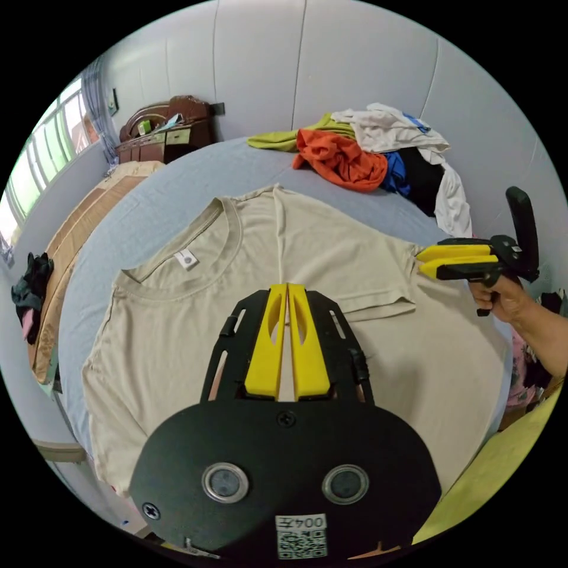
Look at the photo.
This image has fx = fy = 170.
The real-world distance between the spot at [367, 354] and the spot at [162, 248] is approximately 386 mm.
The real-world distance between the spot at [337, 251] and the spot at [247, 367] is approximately 249 mm.
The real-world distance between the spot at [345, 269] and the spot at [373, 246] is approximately 87 mm.
